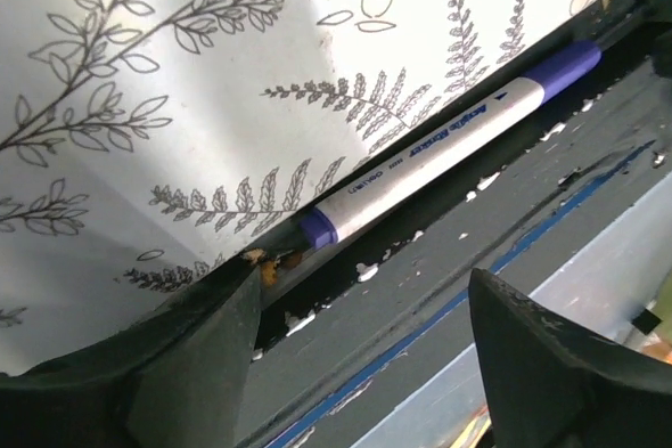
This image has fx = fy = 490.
TCP lateral offset to the blue cap seen at (316, 225): Left 1.3 centimeters.
TCP lateral offset to the marker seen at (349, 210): Left 0.4 centimeters.
depth of the marker: 14.1 centimeters.
